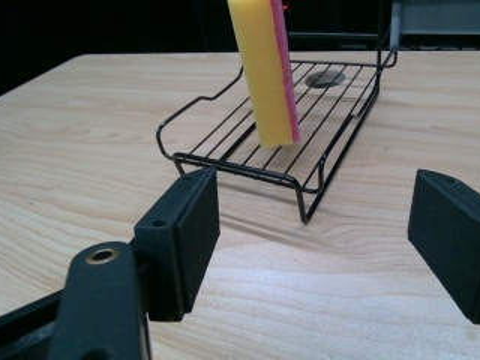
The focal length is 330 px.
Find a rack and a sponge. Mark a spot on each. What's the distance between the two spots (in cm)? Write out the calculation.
Rack: at (338, 86), depth ≈ 38.4 cm
Sponge: at (279, 110), depth ≈ 23.2 cm
Offset across the image ≈ 8.9 cm
Depth offset = 38.4 - 23.2 = 15.2 cm
Distance = sqrt(offset across the image^2 + depth offset^2) = sqrt(8.9^2 + 15.2^2) = 17.6 cm
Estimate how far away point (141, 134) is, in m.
0.374
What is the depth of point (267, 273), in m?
0.210
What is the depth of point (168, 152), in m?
0.338
